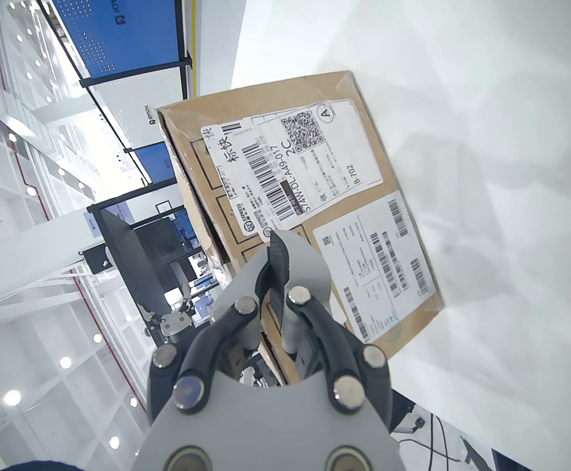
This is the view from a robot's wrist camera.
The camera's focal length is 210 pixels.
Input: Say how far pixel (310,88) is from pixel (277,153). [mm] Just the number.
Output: 65
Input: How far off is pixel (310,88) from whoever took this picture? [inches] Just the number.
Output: 7
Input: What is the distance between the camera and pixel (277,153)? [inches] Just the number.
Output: 6
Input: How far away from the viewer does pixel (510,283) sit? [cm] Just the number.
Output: 14
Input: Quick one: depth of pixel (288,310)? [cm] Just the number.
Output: 8
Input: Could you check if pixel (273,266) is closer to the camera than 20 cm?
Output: yep
